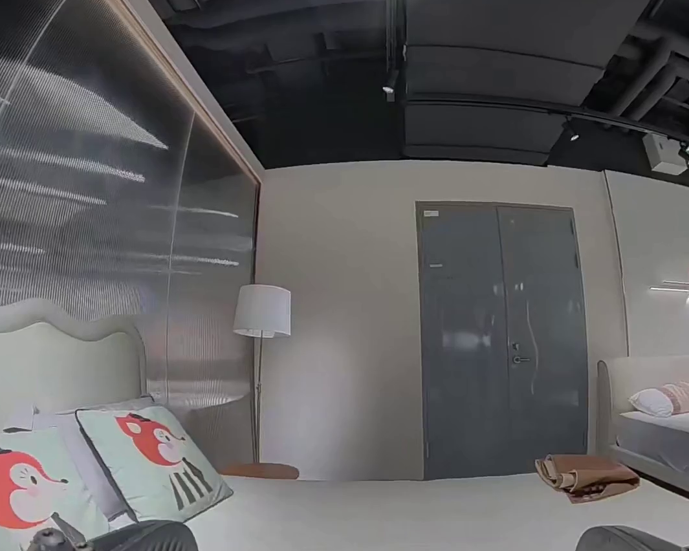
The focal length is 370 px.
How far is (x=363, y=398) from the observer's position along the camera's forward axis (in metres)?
2.77

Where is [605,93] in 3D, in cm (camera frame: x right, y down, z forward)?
(253.6, -205.7, 291.6)

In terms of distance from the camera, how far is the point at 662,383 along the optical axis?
2187 millimetres

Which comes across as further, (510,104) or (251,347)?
(251,347)

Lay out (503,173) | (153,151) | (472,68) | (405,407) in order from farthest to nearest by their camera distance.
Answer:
(503,173)
(405,407)
(472,68)
(153,151)

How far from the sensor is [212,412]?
2.17 metres

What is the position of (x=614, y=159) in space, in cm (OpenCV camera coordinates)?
(266.2, -135.4, 302.3)

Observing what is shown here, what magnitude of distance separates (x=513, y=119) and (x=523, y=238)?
3.338 ft

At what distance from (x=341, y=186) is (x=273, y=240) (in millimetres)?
760

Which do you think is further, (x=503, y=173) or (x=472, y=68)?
(x=503, y=173)

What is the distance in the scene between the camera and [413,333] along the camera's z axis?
2848mm

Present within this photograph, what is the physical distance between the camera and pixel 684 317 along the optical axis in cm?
249.4

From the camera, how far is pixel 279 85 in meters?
3.56

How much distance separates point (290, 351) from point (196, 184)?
148.2cm

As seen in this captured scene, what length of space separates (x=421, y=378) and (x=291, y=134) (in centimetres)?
261.2

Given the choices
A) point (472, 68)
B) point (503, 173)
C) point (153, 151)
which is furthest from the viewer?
point (503, 173)

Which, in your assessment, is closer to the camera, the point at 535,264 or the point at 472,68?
the point at 472,68

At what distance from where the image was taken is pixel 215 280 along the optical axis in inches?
97.04

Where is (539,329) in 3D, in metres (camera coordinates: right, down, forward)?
(1.599, 0.397, 2.724)

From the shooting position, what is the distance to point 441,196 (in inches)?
122.63

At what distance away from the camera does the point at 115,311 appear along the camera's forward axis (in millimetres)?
1429

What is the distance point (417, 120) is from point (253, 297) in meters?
1.83

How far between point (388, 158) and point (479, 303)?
1.53 metres
